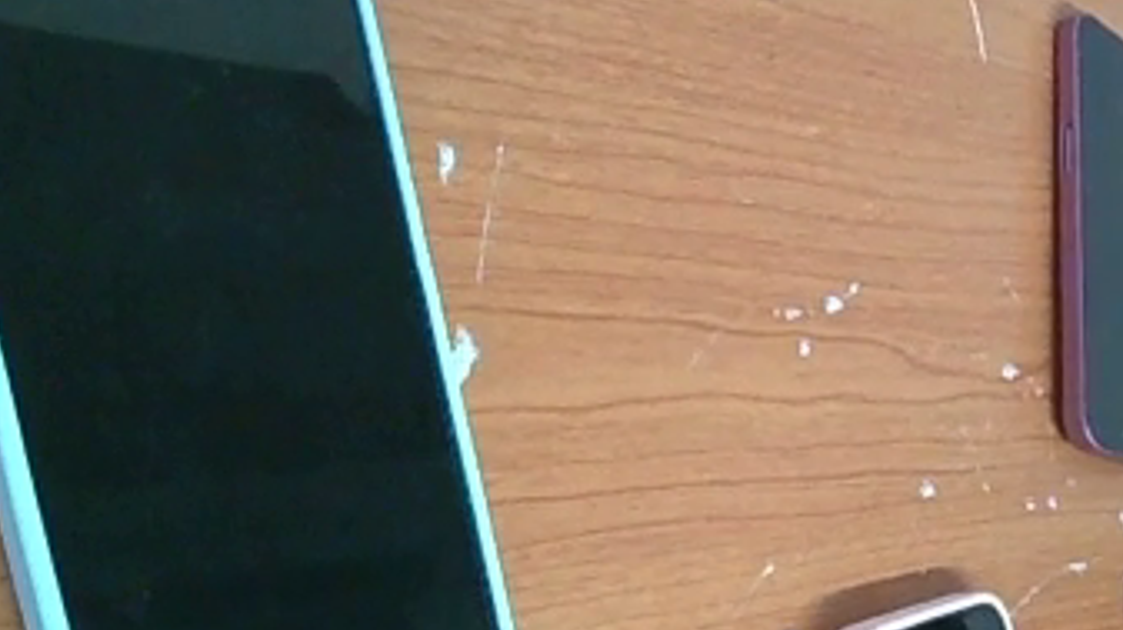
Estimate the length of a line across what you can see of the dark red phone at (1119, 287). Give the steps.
Actual span ≈ 14.6 cm
Endpoints: (1116, 34), (1122, 457)
Span in pixels = √((1122 − 1116)² + (457 − 34)²) = 423 px
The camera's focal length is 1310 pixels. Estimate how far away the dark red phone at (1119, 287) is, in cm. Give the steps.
Depth = focal length × actual span / span in pixels = 1310 × 14.6 / 423 = 45.2 cm
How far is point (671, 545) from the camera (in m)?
0.28
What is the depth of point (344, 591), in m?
0.22
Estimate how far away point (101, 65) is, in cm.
19.4
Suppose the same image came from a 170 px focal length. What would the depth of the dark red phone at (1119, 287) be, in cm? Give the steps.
Depth = focal length × actual span / span in pixels = 170 × 14.6 / 423 = 5.9 cm
